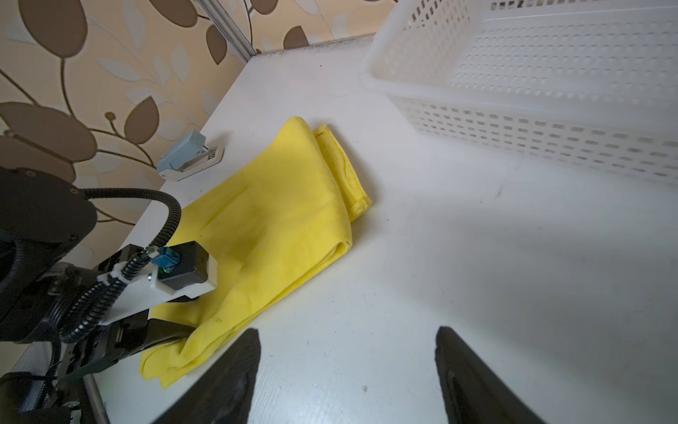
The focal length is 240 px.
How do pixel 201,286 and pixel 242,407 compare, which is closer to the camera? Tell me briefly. That's pixel 242,407.
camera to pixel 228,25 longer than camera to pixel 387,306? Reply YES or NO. YES
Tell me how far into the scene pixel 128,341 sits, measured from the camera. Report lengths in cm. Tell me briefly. It's about 23.2 cm away.
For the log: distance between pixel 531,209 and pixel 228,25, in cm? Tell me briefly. I'd say 80.3 cm.
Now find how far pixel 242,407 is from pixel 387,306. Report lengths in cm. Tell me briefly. Roughly 17.1 cm in a straight line.
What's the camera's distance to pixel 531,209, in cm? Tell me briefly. I'd estimate 21.7 cm.
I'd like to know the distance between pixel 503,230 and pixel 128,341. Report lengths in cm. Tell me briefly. Approximately 37.3 cm.
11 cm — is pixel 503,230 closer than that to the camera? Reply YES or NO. NO
